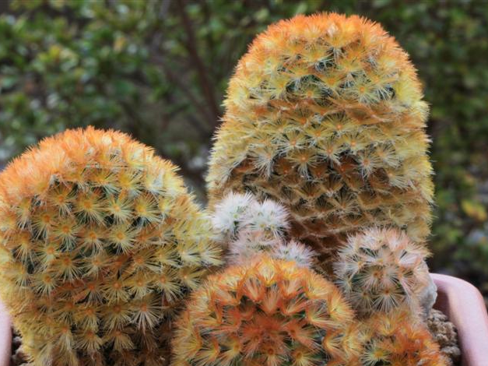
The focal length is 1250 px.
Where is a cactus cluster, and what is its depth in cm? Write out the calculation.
Position in the image: (270, 227)
Edge pixels: (9, 309), (430, 184)
Size in the image = √((430 − 9)² + (309 − 184)²) = 439 px
Physical size ≈ 10.2 cm
Distance = focal length × physical size ÷ size in the image = 1250 × 10.2 ÷ 439 = 29.0 cm
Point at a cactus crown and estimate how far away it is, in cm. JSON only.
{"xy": [94, 258], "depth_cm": 27.9}
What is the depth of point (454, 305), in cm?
33.5
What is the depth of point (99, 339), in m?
0.285
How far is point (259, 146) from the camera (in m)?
0.313
